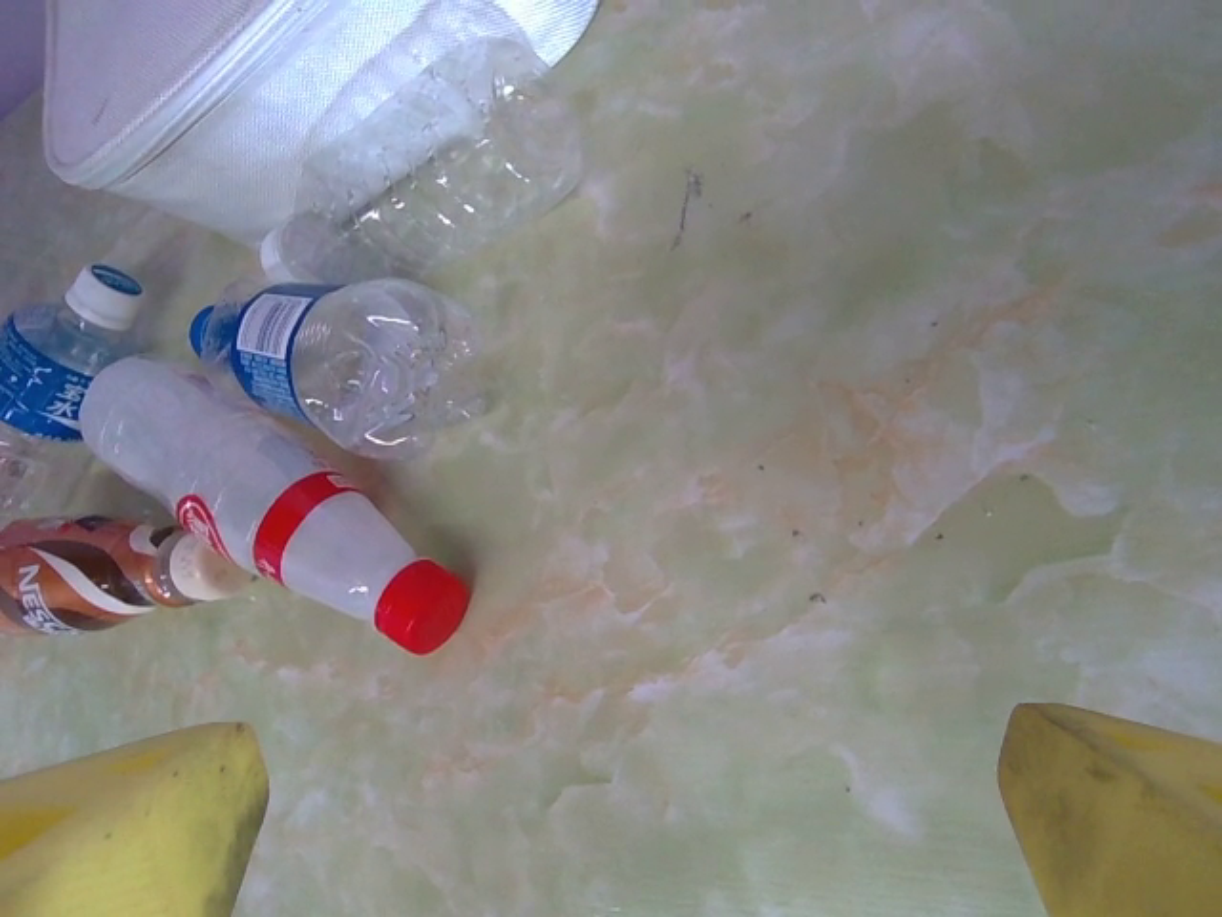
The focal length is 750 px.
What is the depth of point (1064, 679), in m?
0.178
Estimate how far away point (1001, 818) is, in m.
0.180
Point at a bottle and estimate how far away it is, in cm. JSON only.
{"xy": [239, 482], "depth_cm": 28.2}
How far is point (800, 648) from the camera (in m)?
0.211
